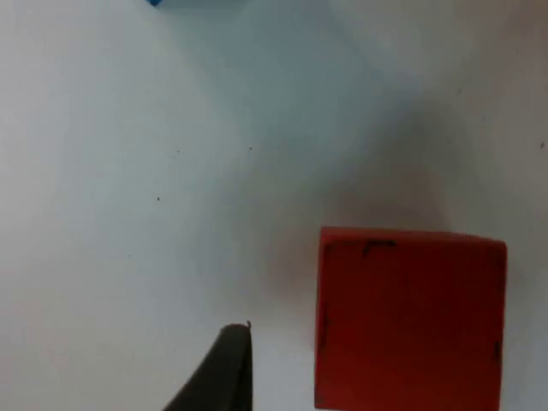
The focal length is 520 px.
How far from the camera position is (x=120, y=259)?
0.196m

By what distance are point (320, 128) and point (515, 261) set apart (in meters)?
0.084

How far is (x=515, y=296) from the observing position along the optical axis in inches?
7.37

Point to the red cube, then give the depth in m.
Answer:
(410, 317), 0.135 m

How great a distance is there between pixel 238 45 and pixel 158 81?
0.107 ft

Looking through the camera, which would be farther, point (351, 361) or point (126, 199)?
point (126, 199)

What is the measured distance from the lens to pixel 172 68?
195 millimetres

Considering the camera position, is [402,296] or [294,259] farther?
[294,259]

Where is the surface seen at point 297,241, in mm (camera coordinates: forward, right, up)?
(192, 9, -8)

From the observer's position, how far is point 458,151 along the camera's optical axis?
0.619 feet

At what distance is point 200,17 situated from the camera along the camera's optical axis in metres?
0.195

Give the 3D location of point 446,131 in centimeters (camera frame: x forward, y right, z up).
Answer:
(18.9, 6.2, 3.2)

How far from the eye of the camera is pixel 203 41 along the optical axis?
0.195m

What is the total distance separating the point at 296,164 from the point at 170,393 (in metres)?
0.097

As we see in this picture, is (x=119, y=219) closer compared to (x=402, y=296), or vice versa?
(x=402, y=296)

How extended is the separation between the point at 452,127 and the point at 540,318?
0.246 feet

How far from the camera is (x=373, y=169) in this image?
0.191 metres

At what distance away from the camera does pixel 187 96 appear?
195 millimetres
